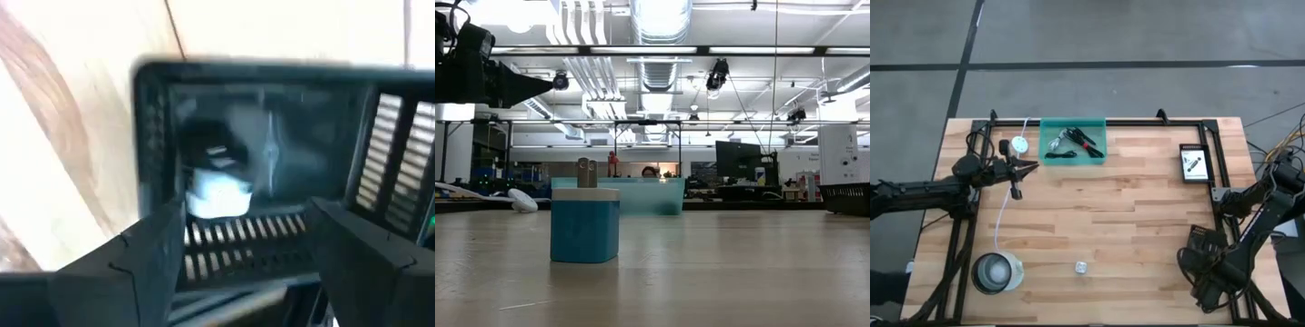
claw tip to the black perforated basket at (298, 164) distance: 95 mm
